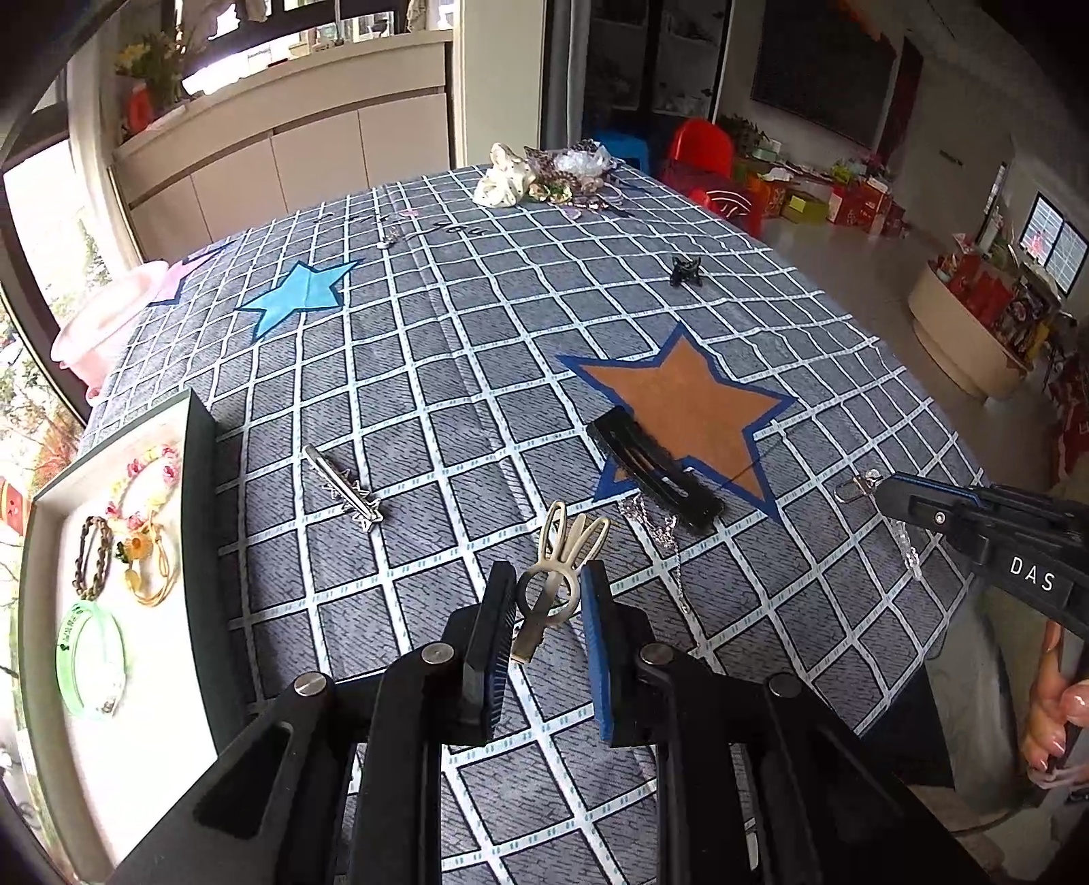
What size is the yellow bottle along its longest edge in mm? I don't see any yellow bottle in this image.
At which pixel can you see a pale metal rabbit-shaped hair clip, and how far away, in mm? (559, 568), 128 millimeters
